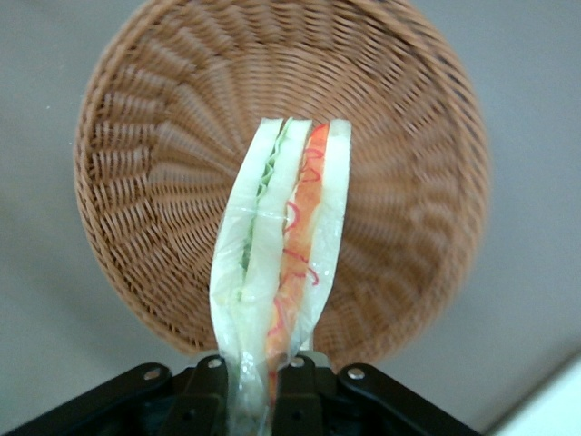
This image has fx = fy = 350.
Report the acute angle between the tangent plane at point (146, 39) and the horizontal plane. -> Approx. 61°
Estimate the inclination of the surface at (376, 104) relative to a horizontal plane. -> Approx. 4°
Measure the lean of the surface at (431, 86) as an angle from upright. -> Approx. 23°
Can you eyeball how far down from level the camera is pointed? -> Approx. 75°
